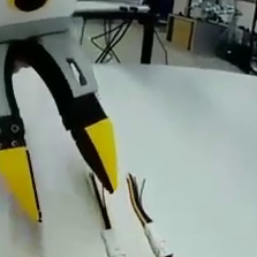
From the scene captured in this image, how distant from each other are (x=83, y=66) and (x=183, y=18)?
17.089 feet

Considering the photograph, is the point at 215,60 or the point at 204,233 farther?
the point at 215,60

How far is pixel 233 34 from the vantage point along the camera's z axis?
16.101 feet

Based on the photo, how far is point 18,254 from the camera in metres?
0.151

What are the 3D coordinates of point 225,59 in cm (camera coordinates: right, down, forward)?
(215.3, -154.2, 490.5)

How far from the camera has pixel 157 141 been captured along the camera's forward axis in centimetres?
31.3

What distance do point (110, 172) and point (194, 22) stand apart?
16.538 feet

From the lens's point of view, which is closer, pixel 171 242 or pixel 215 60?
pixel 171 242

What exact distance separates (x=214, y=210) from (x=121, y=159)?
116 millimetres

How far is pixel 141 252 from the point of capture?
17.1cm

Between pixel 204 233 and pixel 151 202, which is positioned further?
pixel 151 202

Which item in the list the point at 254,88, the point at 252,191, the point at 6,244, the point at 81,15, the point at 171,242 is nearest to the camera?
the point at 6,244

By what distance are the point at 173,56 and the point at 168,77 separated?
384.8cm

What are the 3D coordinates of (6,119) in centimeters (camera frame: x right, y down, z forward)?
(-7.7, -0.7, 14.1)

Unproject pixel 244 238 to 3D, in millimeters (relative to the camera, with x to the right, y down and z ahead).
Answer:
(113, 97, 192)

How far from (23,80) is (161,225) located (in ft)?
1.324

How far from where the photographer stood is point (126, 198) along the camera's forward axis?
22.0cm

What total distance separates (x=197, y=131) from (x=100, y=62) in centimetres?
35.2

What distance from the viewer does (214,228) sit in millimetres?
200

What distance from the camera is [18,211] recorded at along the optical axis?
7.34 inches

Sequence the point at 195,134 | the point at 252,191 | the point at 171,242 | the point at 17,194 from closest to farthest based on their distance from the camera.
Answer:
the point at 17,194
the point at 171,242
the point at 252,191
the point at 195,134

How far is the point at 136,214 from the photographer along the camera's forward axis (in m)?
0.204

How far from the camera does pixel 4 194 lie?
0.655 feet
